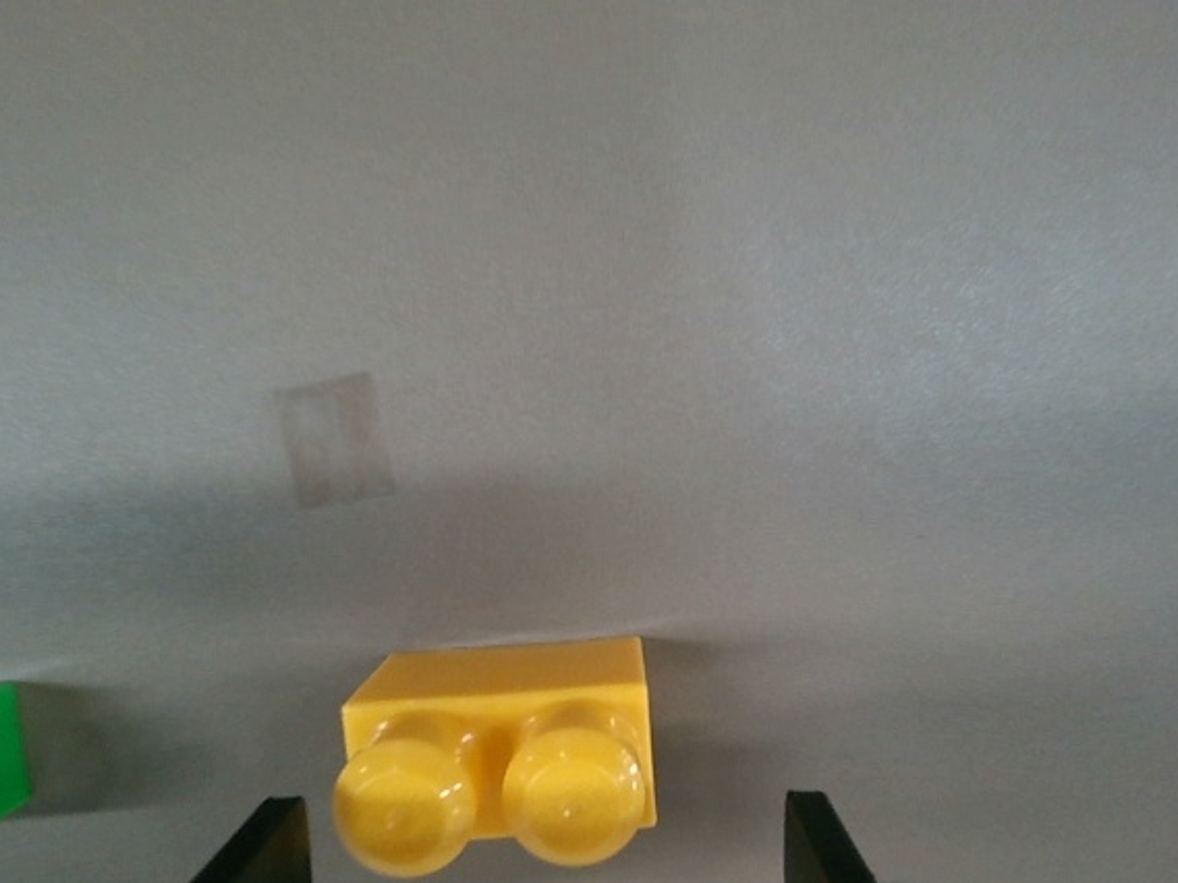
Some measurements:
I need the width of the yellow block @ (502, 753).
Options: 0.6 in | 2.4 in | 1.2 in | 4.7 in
2.4 in
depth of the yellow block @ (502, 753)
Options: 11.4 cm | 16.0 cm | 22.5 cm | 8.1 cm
16.0 cm
